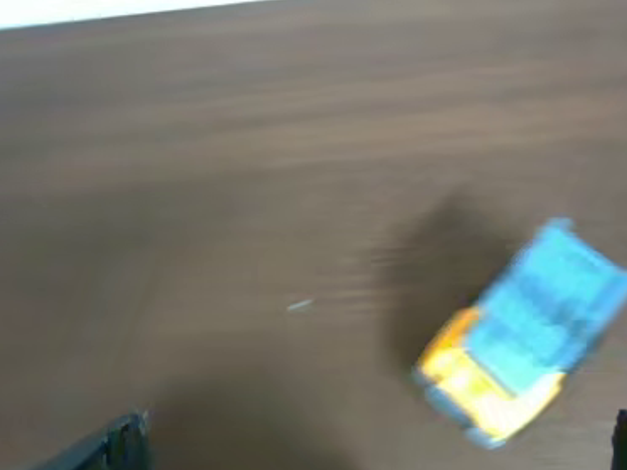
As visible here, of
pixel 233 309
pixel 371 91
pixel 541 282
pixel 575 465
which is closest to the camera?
pixel 541 282

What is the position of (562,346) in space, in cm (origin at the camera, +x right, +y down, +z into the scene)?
(11.1, 5.0, 23.3)

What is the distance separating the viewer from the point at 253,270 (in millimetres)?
344

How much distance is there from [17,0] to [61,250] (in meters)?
0.204

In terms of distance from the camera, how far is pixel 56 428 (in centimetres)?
32.5

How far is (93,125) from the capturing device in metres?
0.407

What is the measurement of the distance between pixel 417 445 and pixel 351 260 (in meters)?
0.114

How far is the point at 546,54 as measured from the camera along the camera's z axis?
0.374 m

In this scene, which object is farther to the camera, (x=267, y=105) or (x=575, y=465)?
(x=267, y=105)

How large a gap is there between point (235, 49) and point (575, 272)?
0.292 metres

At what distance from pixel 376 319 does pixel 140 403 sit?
0.474 feet

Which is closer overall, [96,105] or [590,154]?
[590,154]

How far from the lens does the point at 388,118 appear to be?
1.223 feet

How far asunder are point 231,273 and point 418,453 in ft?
0.503

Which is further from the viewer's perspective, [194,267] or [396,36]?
[396,36]

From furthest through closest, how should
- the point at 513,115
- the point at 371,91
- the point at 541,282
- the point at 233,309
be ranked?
1. the point at 371,91
2. the point at 513,115
3. the point at 233,309
4. the point at 541,282

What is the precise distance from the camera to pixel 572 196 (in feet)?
1.082

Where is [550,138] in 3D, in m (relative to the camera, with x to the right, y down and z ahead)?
(0.156, -0.063, 0.347)

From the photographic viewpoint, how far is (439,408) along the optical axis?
295 mm

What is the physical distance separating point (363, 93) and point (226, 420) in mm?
232

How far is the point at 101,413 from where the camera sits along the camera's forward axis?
12.77 inches

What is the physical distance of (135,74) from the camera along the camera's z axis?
420 millimetres

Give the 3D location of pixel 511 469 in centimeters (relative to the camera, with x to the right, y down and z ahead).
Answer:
(10.5, 12.4, 27.7)
